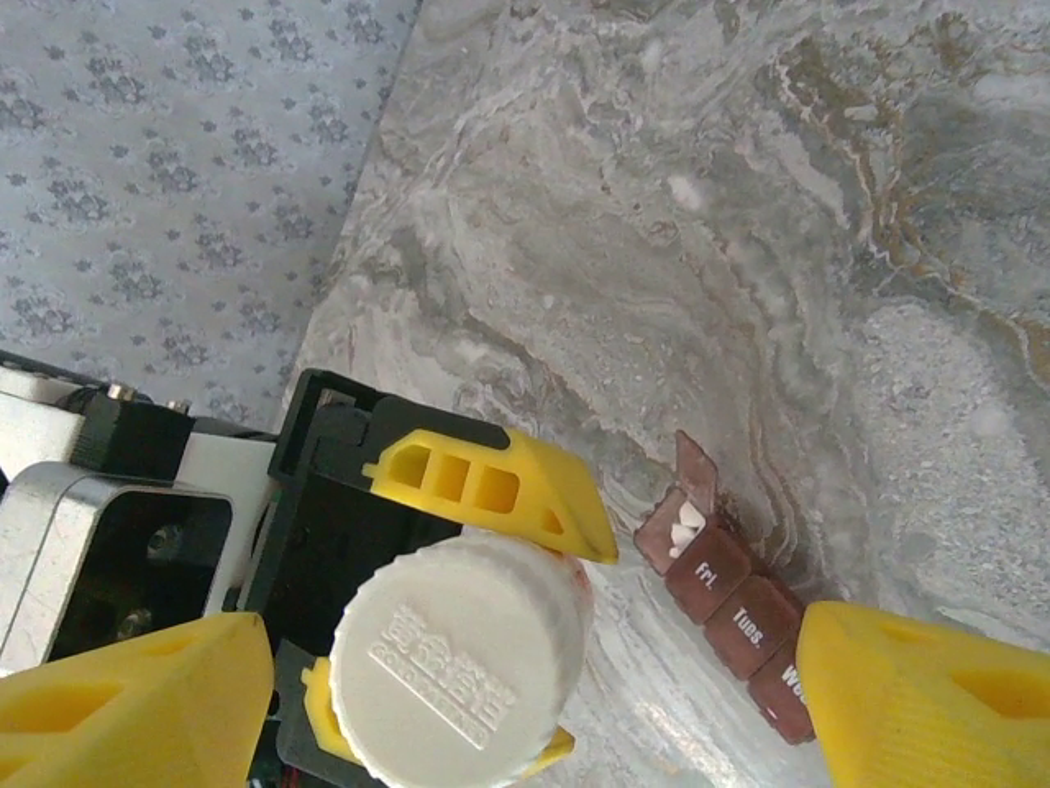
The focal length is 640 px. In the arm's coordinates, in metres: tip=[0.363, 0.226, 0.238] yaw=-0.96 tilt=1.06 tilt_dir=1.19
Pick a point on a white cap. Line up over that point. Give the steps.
White cap: pixel (456, 652)
Spot straight below the gripper: (940, 634)
Gap right in the picture ≈ -0.018 m
Gap up in the picture ≈ -0.002 m
Picture right, in the arm's axes = (cos(yaw), sin(yaw)) = (cos(-0.96), sin(-0.96)) = (0.574, -0.819)
Picture up, in the arm's axes = (-sin(yaw), cos(yaw)) = (0.819, 0.574)
Move = gap right × picture right + gap up × picture up = -0.018 × (0.574, -0.819) + (-0.002) × (0.819, 0.574) = (-0.012, 0.014) m
New position = tip + move = (0.363, 0.226) + (-0.012, 0.014) = (0.351, 0.240) m
Distance to move = √((-0.012)² + 0.014²) = 0.018 m
Already lined up (within 0.02 m)? 0.018 < 0.02, so yes
